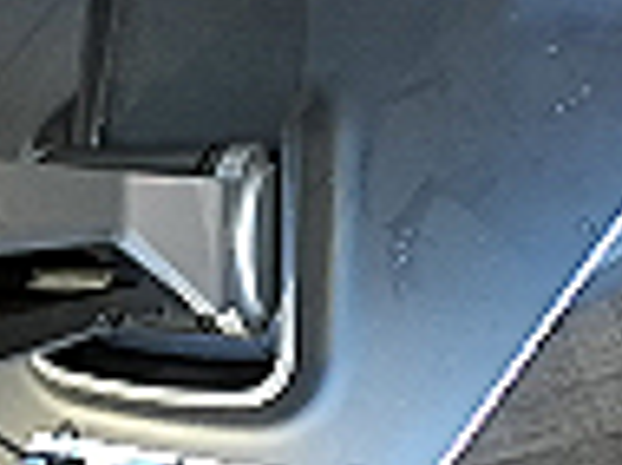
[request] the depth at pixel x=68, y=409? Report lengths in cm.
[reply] 44.2 cm
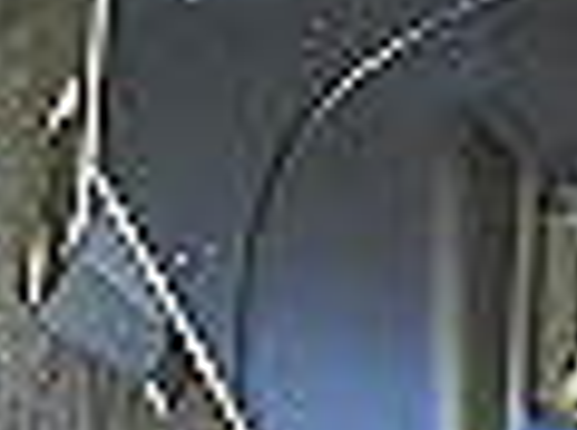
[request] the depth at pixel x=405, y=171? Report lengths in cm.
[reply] 48.3 cm
